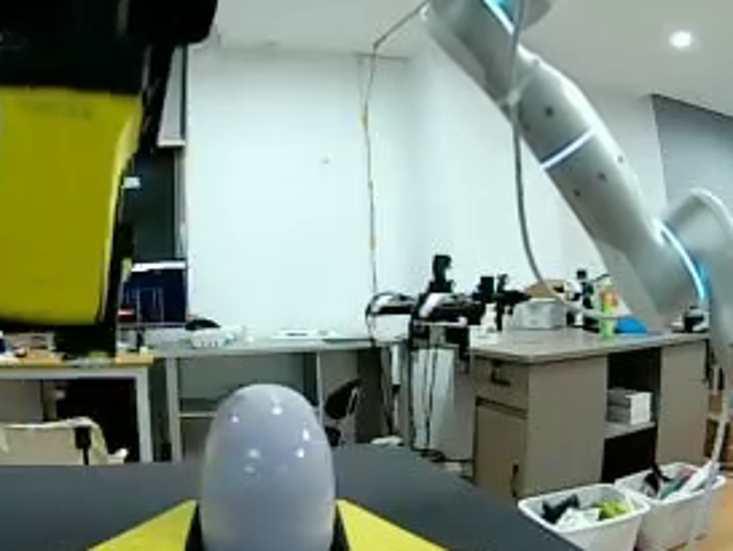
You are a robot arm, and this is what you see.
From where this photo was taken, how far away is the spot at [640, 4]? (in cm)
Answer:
254.0
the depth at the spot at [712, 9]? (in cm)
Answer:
248.1
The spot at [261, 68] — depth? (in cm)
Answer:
305.2
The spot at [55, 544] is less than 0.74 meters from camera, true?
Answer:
Yes
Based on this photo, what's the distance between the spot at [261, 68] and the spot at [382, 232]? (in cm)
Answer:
116.5
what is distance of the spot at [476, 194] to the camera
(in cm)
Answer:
321.5
